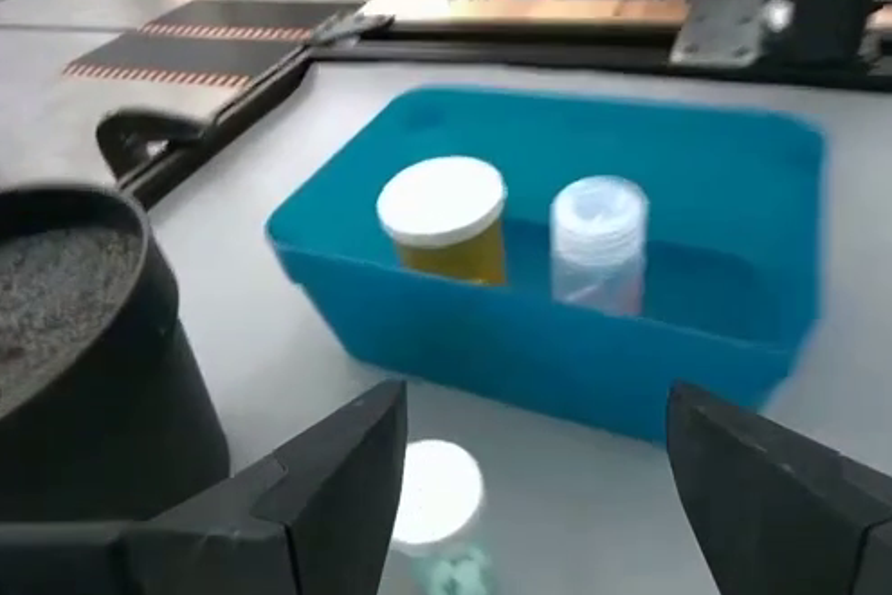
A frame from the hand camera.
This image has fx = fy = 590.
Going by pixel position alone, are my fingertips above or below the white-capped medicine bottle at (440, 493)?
above
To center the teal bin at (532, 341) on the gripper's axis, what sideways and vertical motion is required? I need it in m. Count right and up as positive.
(0.005, -0.020)
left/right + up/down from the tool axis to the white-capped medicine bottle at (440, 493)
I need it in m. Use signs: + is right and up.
(-0.020, -0.032)
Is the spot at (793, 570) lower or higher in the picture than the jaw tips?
lower
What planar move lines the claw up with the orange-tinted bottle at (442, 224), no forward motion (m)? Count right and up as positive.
(-0.025, 0.012)
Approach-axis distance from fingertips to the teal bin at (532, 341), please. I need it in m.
0.075
